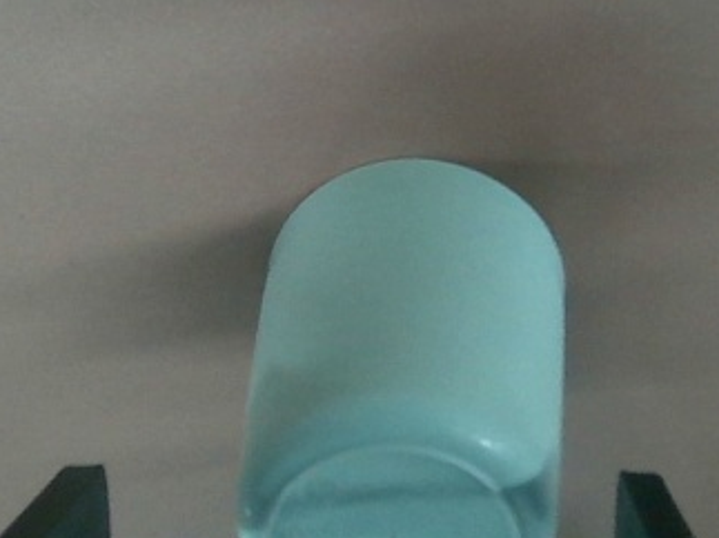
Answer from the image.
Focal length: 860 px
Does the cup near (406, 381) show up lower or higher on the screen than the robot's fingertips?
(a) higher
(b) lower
a
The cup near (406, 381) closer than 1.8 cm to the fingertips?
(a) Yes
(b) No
b
